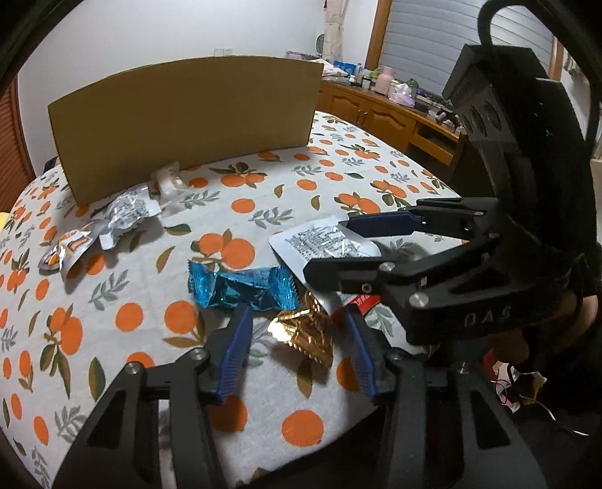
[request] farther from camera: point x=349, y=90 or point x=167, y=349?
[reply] point x=349, y=90
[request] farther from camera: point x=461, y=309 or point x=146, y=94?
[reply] point x=146, y=94
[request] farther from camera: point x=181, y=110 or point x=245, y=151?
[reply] point x=245, y=151
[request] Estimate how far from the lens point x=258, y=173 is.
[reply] 0.234 meters
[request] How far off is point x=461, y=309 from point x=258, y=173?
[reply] 0.222 meters
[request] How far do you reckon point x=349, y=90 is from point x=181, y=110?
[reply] 1.581 meters
